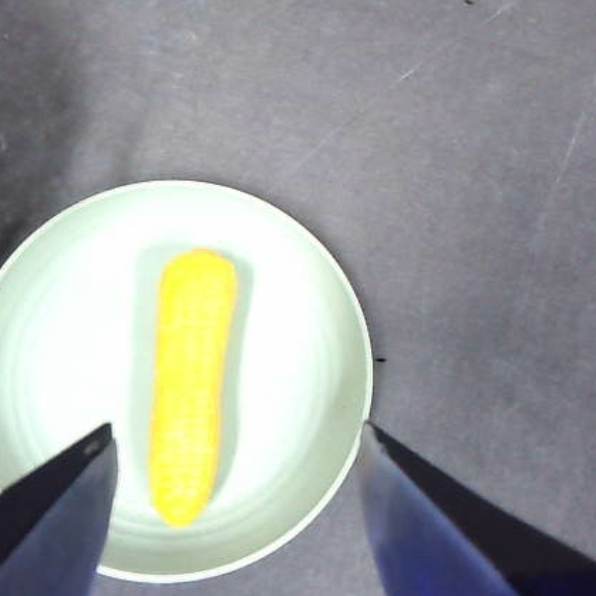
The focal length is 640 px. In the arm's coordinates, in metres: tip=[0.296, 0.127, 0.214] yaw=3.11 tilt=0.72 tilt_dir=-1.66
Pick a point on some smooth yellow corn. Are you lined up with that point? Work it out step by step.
Smooth yellow corn: pixel (198, 278)
Going straight down, the gripper lands at: (213, 502)
Gap right in the picture: about -0.011 m
Gap up in the picture: about 0.104 m
Picture right, in the arm's axes = (cos(yaw), sin(yaw)) = (cos(3.11), sin(3.11)) = (-1.000, 0.032)
Picture up, in the arm's axes = (-sin(yaw), cos(yaw)) = (-0.032, -1.000)
Move = gap right * picture right + gap up * picture up = -0.011 * (-1.000, 0.032) + 0.104 * (-0.032, -1.000) = (0.008, -0.104) m
New position = tip + move = (0.296, 0.127) + (0.008, -0.104) = (0.304, 0.023) m
Length of the move = sqrt(0.008^2 + (-0.104)^2) = 0.104 m
Lined up (within 0.02 m)? 0.104 >= 0.02, so no
